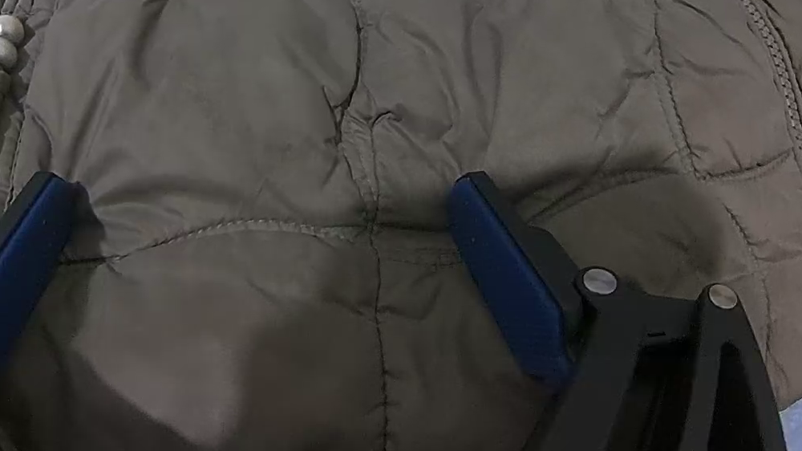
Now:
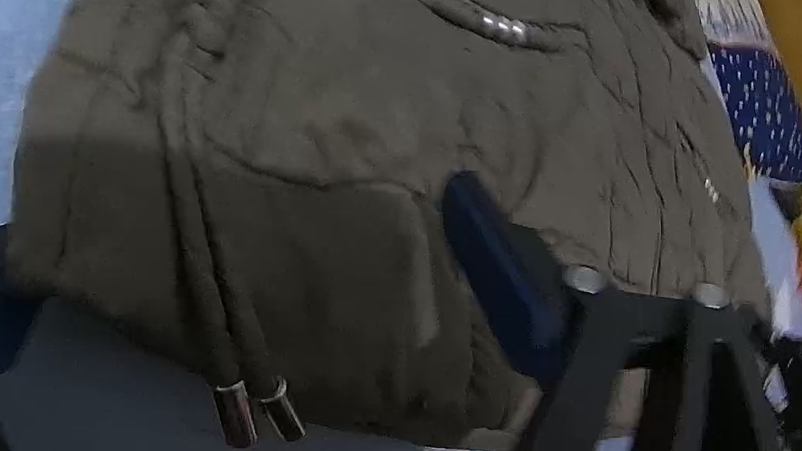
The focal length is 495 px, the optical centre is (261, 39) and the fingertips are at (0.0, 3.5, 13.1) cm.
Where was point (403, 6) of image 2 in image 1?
out of view
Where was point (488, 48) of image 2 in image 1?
out of view
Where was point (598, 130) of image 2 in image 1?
out of view
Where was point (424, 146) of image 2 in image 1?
[268, 159]
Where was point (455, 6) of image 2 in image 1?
out of view
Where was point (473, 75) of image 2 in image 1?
[364, 14]
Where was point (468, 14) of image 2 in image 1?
out of view
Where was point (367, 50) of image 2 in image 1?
[172, 74]
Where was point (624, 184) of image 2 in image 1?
[679, 27]
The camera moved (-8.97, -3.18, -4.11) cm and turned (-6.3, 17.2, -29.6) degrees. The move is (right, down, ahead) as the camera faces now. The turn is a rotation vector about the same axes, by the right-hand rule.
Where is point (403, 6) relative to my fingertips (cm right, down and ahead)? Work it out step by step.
In image 1: out of view, so can't triangulate
Depth by eye ≈ 17.0 cm
Right of the camera = (x − centre x) × depth ÷ focal length = (403 − 261) × 17.0 ÷ 495 = 4.9 cm
Down from the camera = (y − centre y) × depth ÷ focal length = (6 − 39) × 17.0 ÷ 495 = -1.1 cm
Offset = (right, down, depth) − fingertips = (4.9, -1.1, 17.0) − (0.0, 3.5, 13.1) = (4.9, -4.6, 3.9) cm
Between the fingers? no
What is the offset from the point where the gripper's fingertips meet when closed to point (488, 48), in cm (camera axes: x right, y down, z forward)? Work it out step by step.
In image 1: out of view, so can't triangulate
Depth by eye ≈ 18.4 cm
Right of the camera ≈ 9.1 cm
Down from the camera ≈ 0.4 cm
Offset = (right, down, depth) − fingertips = (9.1, 0.4, 18.4) − (0.0, 3.5, 13.1) = (9.1, -3.1, 5.3) cm
Between the fingers? no
